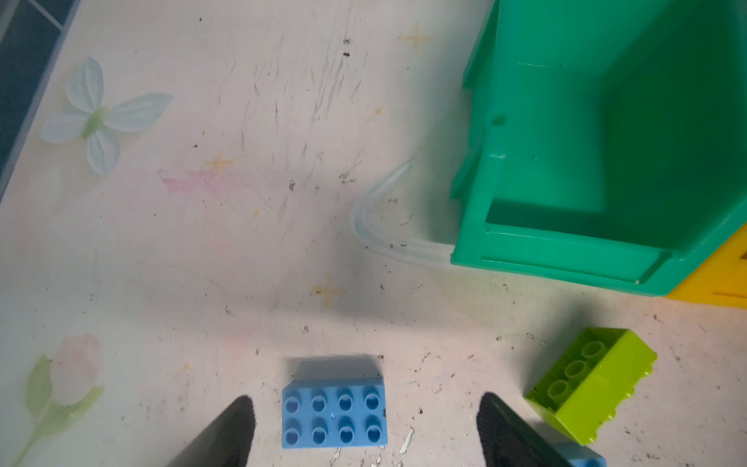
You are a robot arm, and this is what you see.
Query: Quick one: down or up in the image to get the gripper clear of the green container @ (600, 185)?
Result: down
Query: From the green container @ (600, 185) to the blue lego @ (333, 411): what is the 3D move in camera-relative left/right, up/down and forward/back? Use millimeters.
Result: left: 191, then down: 137, then back: 28
